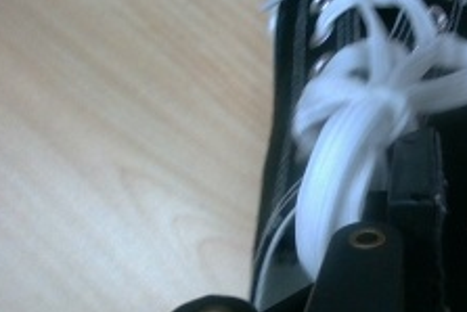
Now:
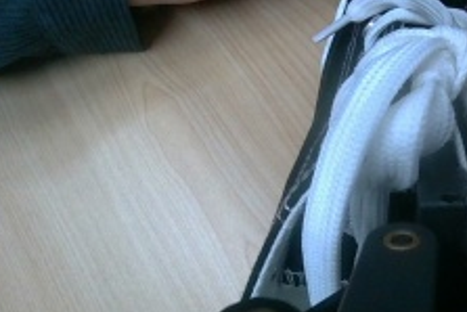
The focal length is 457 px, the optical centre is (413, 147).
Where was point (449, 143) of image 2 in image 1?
moved
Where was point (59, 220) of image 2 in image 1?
out of view
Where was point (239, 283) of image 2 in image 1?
[124, 222]
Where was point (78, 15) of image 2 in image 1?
out of view
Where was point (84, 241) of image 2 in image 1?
out of view
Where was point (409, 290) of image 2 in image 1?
on the gripper
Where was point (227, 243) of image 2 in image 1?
[96, 177]
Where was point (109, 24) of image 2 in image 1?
out of view
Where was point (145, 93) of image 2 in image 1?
out of view
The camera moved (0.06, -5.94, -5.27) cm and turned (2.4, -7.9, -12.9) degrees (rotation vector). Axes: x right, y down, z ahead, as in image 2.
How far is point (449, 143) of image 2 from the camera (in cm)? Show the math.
Same point in image 1: it moved, so can't triangulate
Depth ~ 10.3 cm
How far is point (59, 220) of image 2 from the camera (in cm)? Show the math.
Same point in image 1: out of view, so can't triangulate
Depth ~ 25.8 cm
